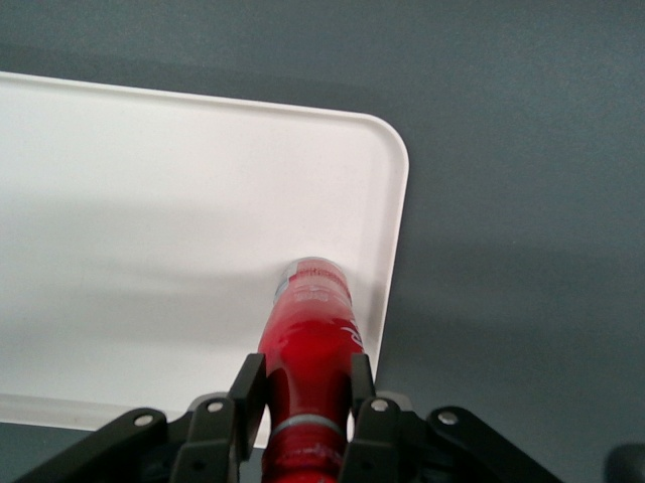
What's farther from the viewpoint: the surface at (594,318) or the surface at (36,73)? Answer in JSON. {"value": "surface at (594,318)"}
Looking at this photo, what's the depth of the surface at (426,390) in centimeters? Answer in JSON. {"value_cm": 31.7}
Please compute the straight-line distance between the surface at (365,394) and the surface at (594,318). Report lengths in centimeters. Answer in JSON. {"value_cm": 27.3}
